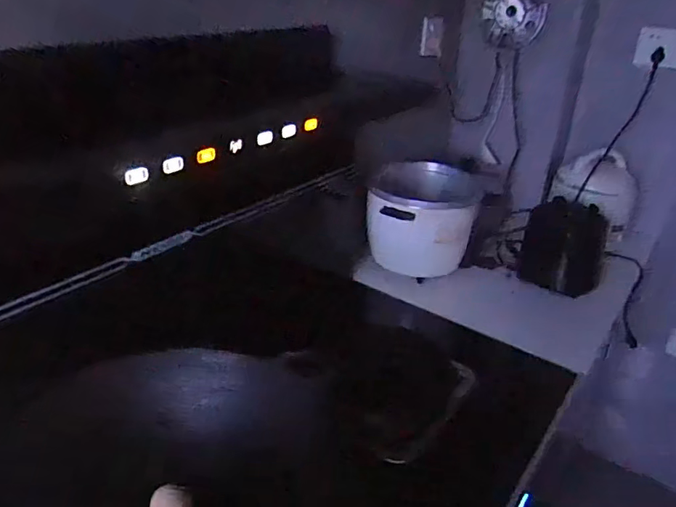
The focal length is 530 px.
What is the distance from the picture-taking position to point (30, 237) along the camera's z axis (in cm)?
71.8

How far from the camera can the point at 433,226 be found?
3.940 feet

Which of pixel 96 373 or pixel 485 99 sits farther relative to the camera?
pixel 485 99

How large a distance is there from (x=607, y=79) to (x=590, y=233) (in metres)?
0.514

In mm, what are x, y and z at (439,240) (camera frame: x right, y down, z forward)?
(233, -30, 1200)

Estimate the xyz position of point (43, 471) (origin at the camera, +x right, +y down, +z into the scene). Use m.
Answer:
(-0.358, 0.267, 0.677)

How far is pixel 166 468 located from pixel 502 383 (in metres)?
0.690

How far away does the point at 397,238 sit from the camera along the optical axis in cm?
120.9

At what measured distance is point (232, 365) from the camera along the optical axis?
0.706 metres

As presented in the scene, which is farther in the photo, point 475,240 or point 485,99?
point 485,99

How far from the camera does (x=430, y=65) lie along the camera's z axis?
1.496 m

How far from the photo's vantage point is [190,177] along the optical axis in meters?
0.830

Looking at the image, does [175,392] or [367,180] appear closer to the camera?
[175,392]

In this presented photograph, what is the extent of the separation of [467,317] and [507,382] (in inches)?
6.51

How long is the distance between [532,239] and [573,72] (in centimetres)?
46.6

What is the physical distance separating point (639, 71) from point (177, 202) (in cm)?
118.2

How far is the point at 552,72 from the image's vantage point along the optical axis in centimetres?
135.1

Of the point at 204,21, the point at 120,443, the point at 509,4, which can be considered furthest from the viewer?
the point at 509,4

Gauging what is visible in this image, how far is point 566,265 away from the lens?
3.940ft

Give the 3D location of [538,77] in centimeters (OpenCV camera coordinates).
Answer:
(52.7, -46.2, 136.7)

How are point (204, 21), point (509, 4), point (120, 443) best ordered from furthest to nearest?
point (509, 4) > point (204, 21) > point (120, 443)

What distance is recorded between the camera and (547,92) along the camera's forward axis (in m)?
1.365

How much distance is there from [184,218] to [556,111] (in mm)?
1008
